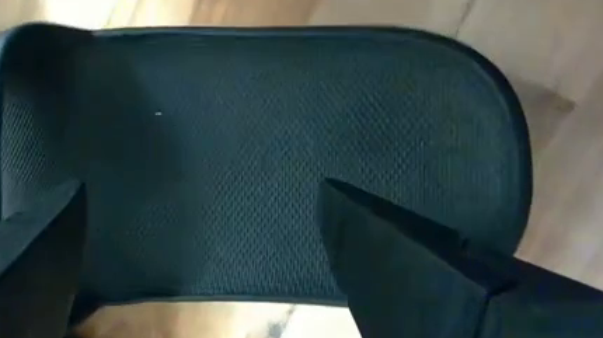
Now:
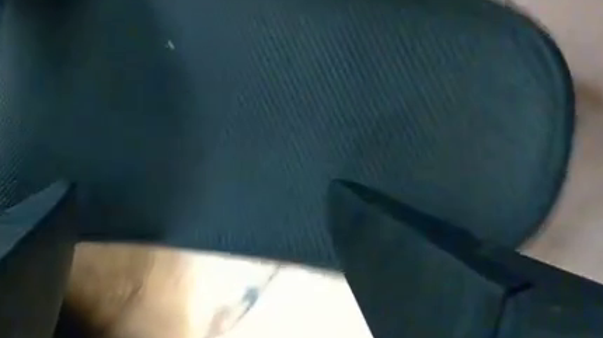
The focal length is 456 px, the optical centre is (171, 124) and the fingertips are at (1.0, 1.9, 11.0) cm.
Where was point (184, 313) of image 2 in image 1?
out of view
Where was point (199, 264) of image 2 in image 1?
[220, 311]
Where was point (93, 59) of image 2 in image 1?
[90, 136]
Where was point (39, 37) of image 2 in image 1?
[41, 121]
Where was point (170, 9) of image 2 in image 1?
[154, 80]
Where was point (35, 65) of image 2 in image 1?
[40, 144]
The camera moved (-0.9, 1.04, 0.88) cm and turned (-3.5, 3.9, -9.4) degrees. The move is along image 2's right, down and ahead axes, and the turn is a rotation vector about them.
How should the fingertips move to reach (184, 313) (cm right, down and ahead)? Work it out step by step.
In image 1: out of view, so can't triangulate
Estimated depth ≈ 15.7 cm
Right of the camera = (x − centre x) × depth ÷ focal length = (184 − 171) × 15.7 ÷ 456 = 0.4 cm
Down from the camera = (y − centre y) × depth ÷ focal length = (313 − 124) × 15.7 ÷ 456 = 6.5 cm
Offset = (right, down, depth) − fingertips = (0.4, 6.5, 15.7) − (1.0, 1.9, 11.0) = (-0.6, 4.6, 4.7) cm
Between the fingers? no
